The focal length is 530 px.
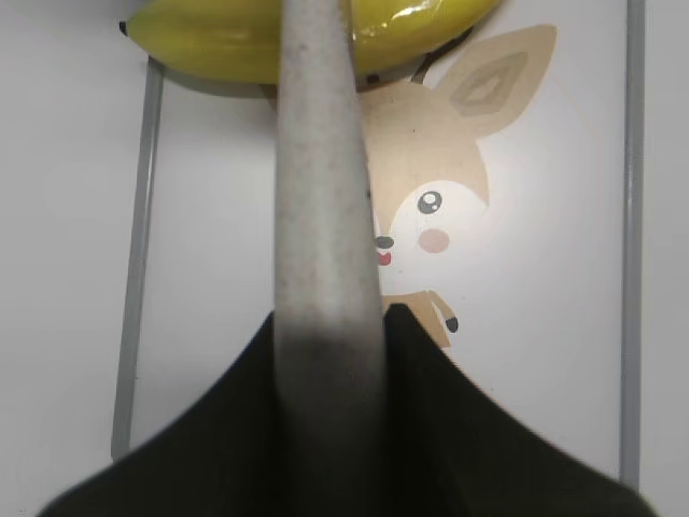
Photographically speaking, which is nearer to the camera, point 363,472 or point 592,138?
point 363,472

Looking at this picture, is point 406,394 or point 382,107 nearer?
point 406,394

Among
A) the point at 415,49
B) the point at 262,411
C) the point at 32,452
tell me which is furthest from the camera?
the point at 32,452

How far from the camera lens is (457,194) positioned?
23.3 cm

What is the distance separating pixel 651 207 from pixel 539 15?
97 millimetres

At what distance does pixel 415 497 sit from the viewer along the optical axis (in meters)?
0.08

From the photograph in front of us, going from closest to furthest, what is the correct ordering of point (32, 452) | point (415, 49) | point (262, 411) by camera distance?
point (262, 411) → point (415, 49) → point (32, 452)

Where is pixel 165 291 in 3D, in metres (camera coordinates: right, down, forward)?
(-0.082, 0.024, 0.239)

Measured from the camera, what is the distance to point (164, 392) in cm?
23.5

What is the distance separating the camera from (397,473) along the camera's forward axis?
9.0 cm

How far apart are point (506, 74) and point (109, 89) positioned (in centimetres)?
18.5

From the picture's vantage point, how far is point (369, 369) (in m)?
0.09

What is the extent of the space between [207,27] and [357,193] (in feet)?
0.49

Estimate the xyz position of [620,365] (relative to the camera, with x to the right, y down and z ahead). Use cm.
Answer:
(11.4, 5.3, 22.2)

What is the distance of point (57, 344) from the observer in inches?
9.65

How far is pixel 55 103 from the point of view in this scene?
255mm

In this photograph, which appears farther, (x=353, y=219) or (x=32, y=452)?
(x=32, y=452)

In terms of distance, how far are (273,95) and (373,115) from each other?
4.6 cm

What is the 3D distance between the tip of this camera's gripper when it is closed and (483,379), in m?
0.12

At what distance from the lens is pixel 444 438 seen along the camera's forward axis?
0.230ft

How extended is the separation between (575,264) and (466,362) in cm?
6.2

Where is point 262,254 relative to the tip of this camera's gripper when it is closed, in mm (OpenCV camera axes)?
(-37, -18, 116)

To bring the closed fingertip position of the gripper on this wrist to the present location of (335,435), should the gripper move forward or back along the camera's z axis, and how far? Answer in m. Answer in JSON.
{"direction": "back", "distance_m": 0.036}

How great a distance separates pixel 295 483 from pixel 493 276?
0.530 ft

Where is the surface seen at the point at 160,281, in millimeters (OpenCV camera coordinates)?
(-84, 19, 240)

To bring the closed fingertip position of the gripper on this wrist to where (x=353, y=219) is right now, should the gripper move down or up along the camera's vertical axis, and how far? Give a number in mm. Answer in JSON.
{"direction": "up", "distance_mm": 29}

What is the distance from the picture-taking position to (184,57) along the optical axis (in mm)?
221
